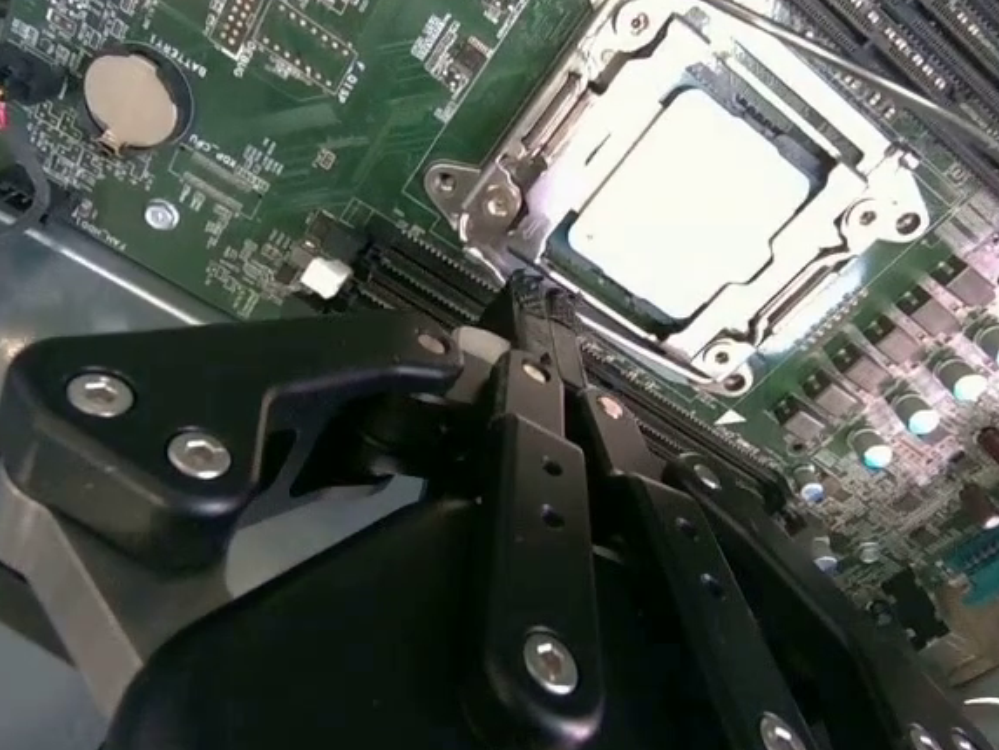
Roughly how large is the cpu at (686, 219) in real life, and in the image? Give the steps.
Actual size ≈ 4.3 cm
Endpoints: (631, 290), (756, 131)
Size in pixels = √((756 − 631)² + (290 − 131)²) = 202 px
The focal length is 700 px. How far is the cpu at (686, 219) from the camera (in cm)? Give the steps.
Distance from the camera = focal length × actual size ÷ size in pixels = 700 × 4.3 ÷ 202 = 14.9 cm
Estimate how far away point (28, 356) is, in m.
0.070
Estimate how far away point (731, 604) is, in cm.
8.2
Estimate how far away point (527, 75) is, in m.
0.148
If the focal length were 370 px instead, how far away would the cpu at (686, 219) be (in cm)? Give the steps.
Distance from the camera = focal length × actual size ÷ size in pixels = 370 × 4.3 ÷ 202 = 7.9 cm
